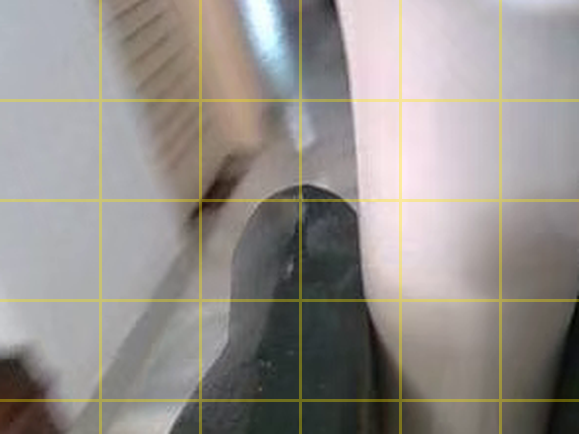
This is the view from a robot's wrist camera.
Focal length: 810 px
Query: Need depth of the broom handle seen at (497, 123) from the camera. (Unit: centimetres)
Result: ~5.9 cm.
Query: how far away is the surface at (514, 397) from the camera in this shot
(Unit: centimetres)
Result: ~7.7 cm.
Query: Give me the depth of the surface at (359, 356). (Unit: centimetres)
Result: ~7.1 cm.
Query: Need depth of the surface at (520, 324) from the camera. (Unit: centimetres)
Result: ~7.0 cm.
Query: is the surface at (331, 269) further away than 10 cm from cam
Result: No.
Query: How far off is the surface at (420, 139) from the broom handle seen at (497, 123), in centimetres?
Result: ~0.6 cm.
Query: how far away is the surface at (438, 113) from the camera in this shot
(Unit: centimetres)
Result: ~5.9 cm.
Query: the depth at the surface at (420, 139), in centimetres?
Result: ~6.1 cm.
